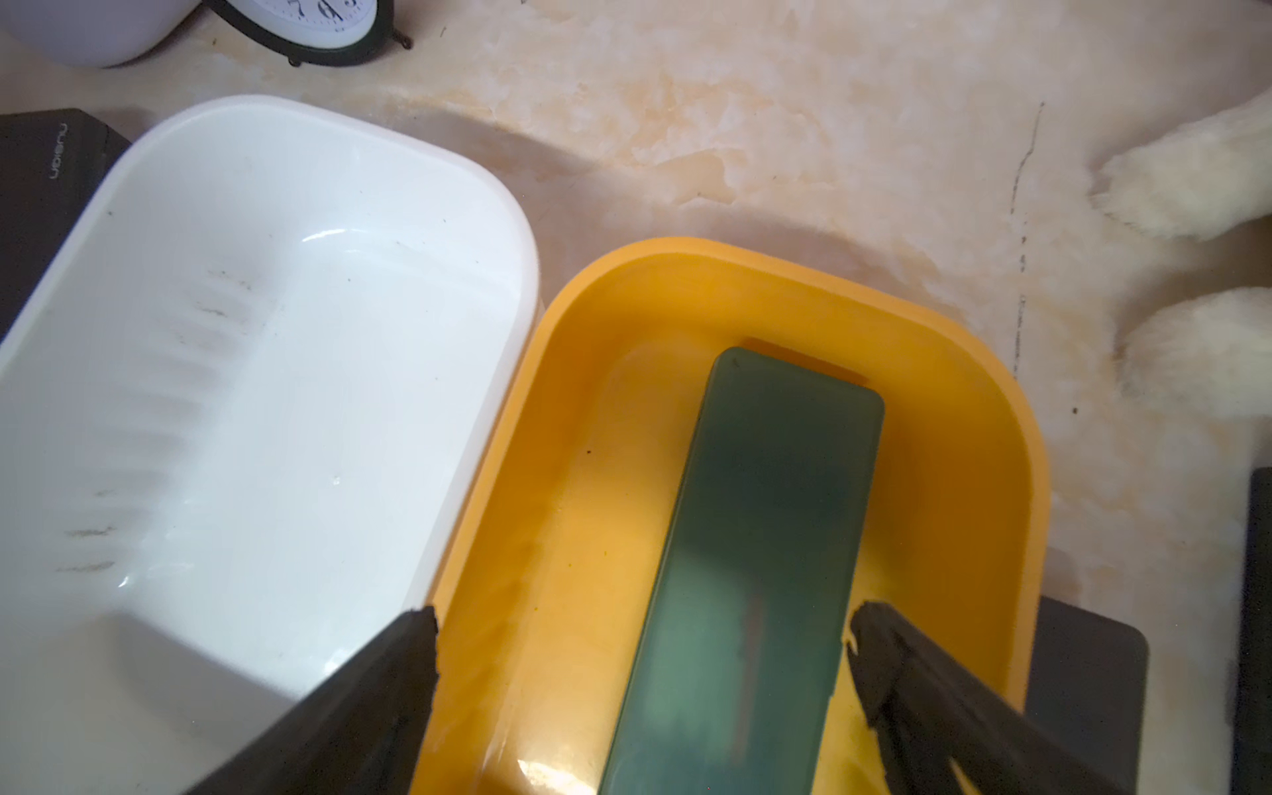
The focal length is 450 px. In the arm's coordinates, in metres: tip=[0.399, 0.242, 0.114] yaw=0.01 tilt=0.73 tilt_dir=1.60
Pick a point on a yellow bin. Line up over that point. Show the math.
Yellow bin: at (545, 581)
Spot straight below the gripper: (646, 592)
Error right in the image ≈ -0.043 m
Error up in the image ≈ 0.001 m
Image right, in the arm's axes = (cos(yaw), sin(yaw)) = (cos(0.01), sin(0.01)) = (1.000, 0.010)
Image up, in the arm's axes = (-sin(yaw), cos(yaw)) = (-0.010, 1.000)
Move = error right * image right + error up * image up = -0.043 * (1.000, 0.010) + 0.001 * (-0.010, 1.000) = (-0.043, 0.001) m
Goal = tip + move = (0.399, 0.242) + (-0.043, 0.001) = (0.356, 0.243) m
Distance to move = sqrt((-0.043)^2 + 0.001^2) = 0.043 m
Lined up to begin with (within 0.02 m)? 0.043 >= 0.02, so no
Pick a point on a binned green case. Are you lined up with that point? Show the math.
Binned green case: at (731, 686)
Spot straight below the gripper: (646, 592)
Error right in the image ≈ 0.031 m
Error up in the image ≈ -0.028 m
Image right, in the arm's axes = (cos(yaw), sin(yaw)) = (cos(0.01), sin(0.01)) = (1.000, 0.010)
Image up, in the arm's axes = (-sin(yaw), cos(yaw)) = (-0.010, 1.000)
Move = error right * image right + error up * image up = 0.031 * (1.000, 0.010) + (-0.028) * (-0.010, 1.000) = (0.031, -0.028) m
Goal = tip + move = (0.399, 0.242) + (0.031, -0.028) = (0.430, 0.214) m
Distance to move = sqrt(0.031^2 + (-0.028)^2) = 0.042 m
Lined up (within 0.02 m)? 0.042 >= 0.02, so no
